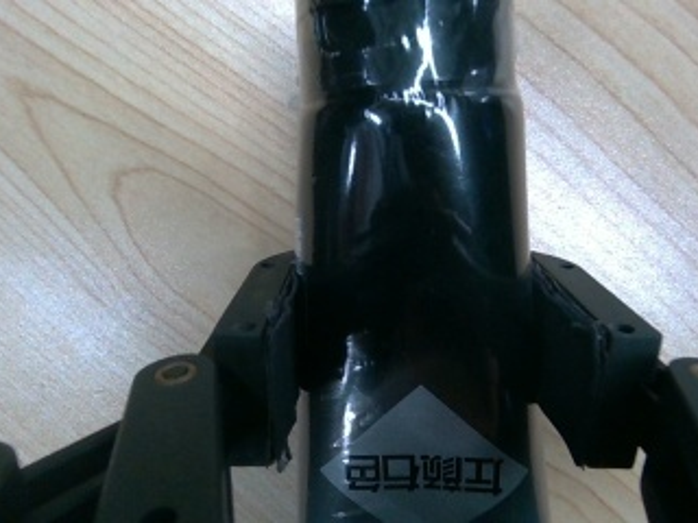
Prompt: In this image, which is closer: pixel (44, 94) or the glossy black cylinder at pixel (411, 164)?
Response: The glossy black cylinder at pixel (411, 164).

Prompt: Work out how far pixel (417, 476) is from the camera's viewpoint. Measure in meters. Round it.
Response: 0.08 m.

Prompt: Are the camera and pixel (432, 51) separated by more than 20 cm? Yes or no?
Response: No.

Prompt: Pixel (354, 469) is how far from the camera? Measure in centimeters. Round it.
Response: 8 cm.

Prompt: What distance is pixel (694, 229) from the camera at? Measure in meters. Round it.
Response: 0.10 m.

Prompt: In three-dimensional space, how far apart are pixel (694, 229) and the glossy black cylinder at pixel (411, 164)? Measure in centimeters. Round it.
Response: 8 cm.

